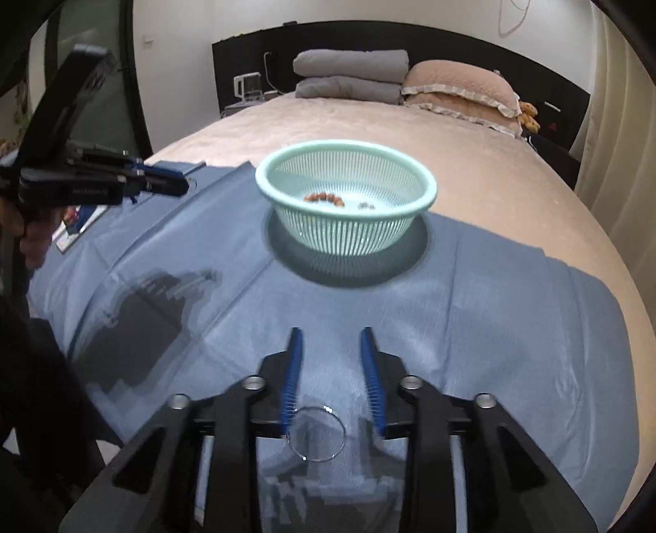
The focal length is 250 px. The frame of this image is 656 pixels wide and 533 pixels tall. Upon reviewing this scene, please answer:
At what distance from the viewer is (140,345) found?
196 millimetres

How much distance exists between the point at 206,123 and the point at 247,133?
1692 mm

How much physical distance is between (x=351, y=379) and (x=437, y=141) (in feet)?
2.278

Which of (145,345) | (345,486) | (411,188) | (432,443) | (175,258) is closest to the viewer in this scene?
(432,443)

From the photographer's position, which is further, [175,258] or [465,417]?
[175,258]

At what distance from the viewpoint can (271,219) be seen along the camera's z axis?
32.3cm

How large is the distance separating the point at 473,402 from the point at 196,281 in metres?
0.271

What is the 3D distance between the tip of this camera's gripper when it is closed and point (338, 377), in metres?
0.074

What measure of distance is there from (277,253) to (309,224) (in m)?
0.072

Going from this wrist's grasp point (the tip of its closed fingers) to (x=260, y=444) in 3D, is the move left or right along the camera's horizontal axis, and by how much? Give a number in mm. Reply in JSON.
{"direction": "left", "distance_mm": 51}

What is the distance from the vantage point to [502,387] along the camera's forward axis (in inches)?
6.53

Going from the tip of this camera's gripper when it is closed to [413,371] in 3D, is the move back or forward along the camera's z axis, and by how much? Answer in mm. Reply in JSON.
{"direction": "forward", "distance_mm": 58}

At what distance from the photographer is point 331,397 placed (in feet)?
0.576

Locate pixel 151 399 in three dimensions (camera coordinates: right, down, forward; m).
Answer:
(-0.160, 0.114, 0.165)

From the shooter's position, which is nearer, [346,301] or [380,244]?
[346,301]

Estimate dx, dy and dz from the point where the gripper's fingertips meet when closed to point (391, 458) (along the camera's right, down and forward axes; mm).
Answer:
(44, 96, 11)

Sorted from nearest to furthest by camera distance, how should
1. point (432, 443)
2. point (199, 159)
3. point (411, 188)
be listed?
point (432, 443), point (411, 188), point (199, 159)

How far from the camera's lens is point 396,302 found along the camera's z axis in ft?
0.777

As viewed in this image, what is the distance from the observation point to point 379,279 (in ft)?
0.846

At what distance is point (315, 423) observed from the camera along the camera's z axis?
0.162m

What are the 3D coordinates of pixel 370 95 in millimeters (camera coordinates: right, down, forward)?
(223, -926, 1068)

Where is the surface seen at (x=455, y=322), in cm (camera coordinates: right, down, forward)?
(12.2, 4.7, 21.8)

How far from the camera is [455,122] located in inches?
34.90

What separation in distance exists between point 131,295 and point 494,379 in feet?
1.295

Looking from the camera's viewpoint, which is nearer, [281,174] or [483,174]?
[281,174]

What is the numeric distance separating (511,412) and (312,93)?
1502 mm

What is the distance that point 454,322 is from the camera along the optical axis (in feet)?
0.713
